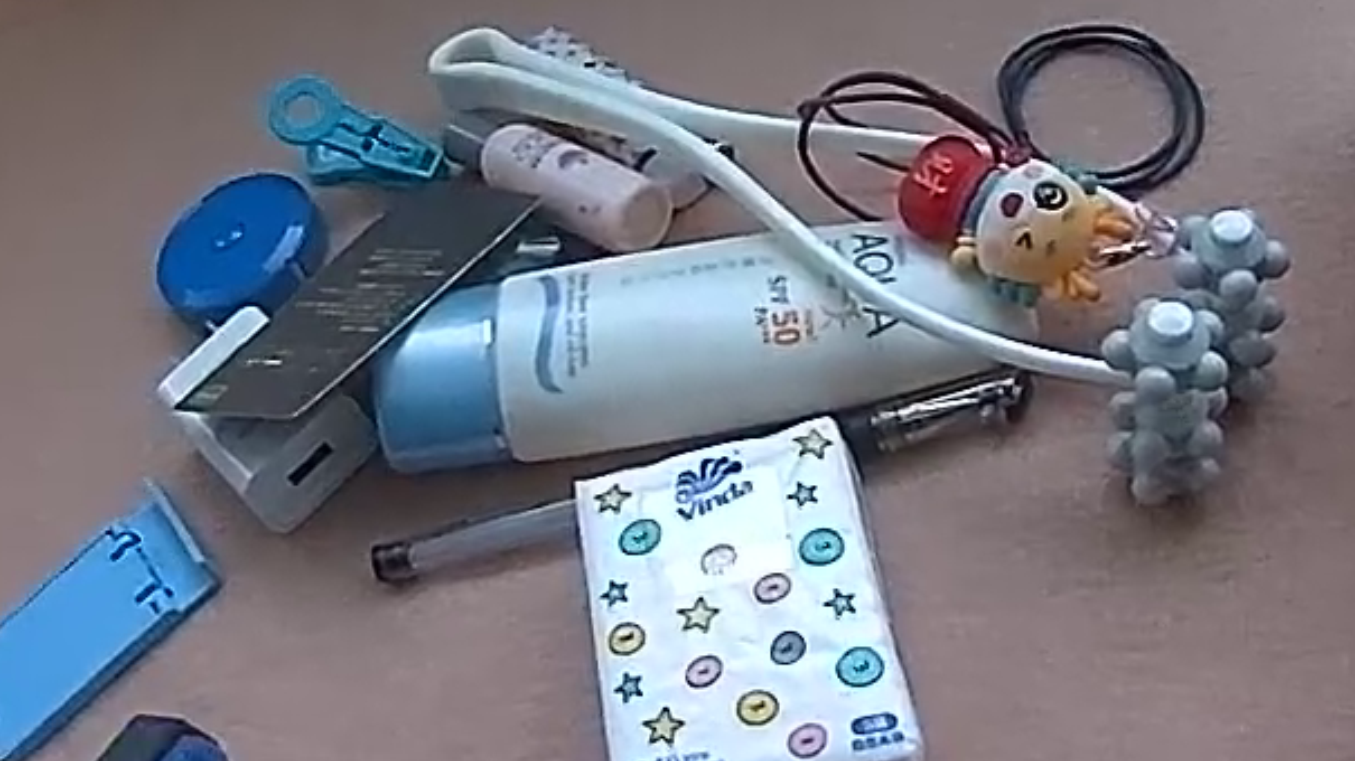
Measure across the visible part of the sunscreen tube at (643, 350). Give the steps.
Actual size ≈ 11.0 cm
Opposite edges: (370, 400), (868, 309)
Apparent size = √((868 - 370)² + (400 - 309)²) = 506 px
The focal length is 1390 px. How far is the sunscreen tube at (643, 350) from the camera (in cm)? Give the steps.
Distance = focal length × actual size / apparent size = 1390 × 11.0 / 506 = 30.2 cm
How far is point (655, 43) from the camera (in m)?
0.39
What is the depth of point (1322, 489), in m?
0.27
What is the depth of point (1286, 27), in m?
0.35
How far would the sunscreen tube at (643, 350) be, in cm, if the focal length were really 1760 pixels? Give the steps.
Distance = focal length × actual size / apparent size = 1760 × 11.0 / 506 = 38.3 cm
